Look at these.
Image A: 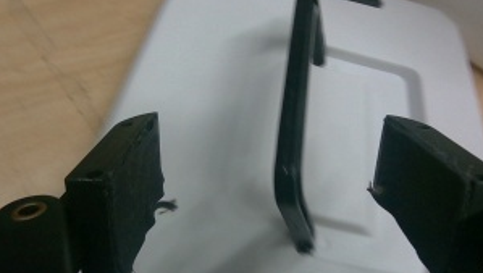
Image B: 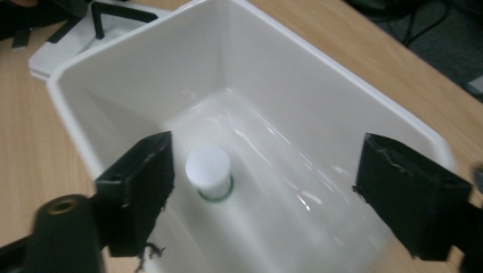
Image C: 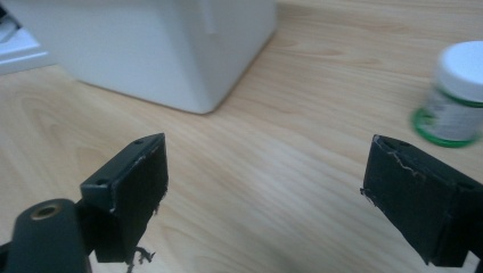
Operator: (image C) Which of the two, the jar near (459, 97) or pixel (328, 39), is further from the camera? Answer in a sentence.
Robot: I think pixel (328, 39).
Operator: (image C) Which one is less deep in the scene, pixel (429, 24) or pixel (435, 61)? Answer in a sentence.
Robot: Pixel (435, 61) is closest.
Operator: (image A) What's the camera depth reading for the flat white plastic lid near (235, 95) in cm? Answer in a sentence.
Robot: It's roughly 16.3 centimetres from the lens.
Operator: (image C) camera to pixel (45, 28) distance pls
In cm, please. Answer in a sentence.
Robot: Pixel (45, 28) sits about 22.7 centimetres away.
